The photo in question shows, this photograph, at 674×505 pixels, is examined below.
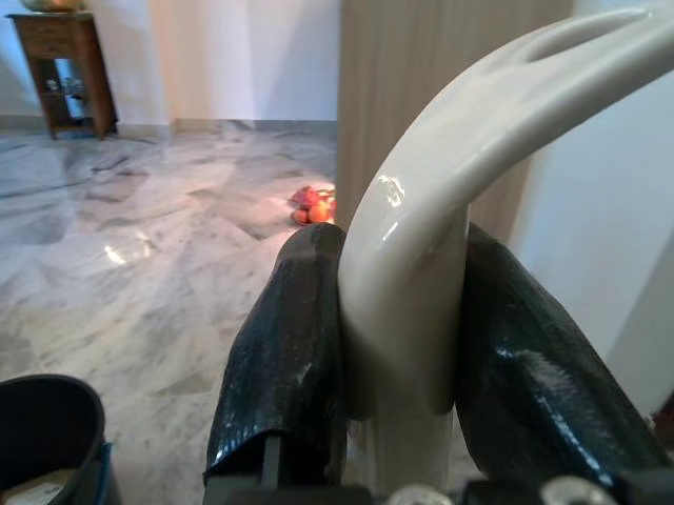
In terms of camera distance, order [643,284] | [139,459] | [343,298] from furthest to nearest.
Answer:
[139,459]
[643,284]
[343,298]

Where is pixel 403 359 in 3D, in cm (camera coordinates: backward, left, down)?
(-6.5, -1.1, 1.7)

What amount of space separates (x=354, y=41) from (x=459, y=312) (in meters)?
0.923

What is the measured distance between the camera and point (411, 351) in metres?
0.064

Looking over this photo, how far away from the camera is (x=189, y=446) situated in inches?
36.54

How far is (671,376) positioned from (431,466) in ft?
3.105

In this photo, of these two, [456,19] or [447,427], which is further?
[456,19]

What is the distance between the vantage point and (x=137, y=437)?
948 millimetres

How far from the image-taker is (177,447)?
36.42 inches

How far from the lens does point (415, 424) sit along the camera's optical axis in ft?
0.244

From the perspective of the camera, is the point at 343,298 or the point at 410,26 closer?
the point at 343,298

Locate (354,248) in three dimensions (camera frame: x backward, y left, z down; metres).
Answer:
(-0.061, -0.003, 0.000)

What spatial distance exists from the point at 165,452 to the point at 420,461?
100.0 centimetres

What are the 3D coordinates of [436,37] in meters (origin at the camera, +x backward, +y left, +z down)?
(-0.867, -0.207, -0.428)

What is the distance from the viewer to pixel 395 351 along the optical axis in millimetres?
64

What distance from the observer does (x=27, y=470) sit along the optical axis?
2.594 ft

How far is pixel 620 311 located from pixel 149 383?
1056mm

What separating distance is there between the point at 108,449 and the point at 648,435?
0.758m

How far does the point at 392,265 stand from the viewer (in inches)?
2.25

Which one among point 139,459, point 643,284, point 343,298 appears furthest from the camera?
point 139,459

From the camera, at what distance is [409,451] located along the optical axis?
7.9 centimetres

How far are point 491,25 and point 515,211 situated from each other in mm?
436
